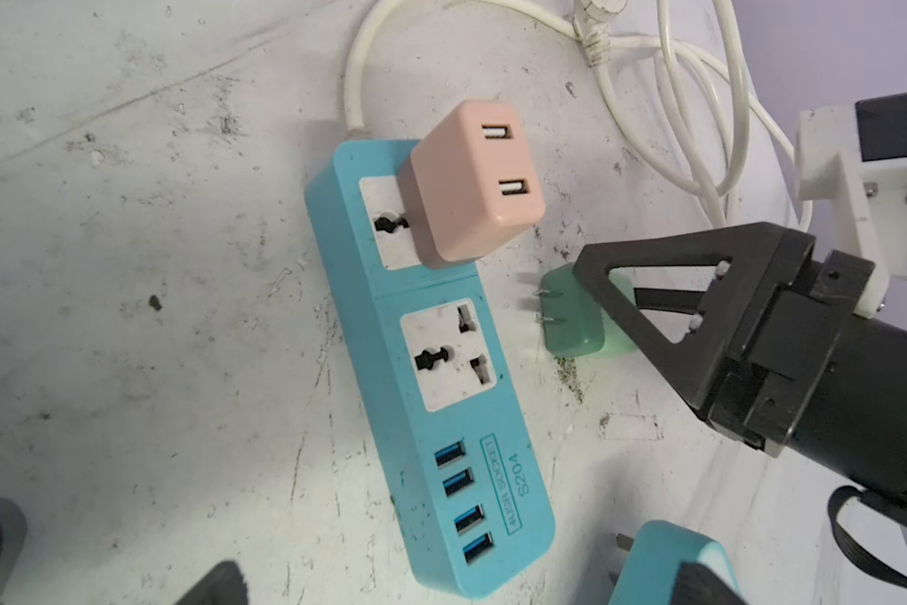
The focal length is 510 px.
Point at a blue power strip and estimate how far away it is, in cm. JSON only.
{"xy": [457, 453], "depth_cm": 18.5}
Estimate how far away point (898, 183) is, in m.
0.20
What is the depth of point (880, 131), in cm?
20.6
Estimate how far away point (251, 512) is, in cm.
16.8
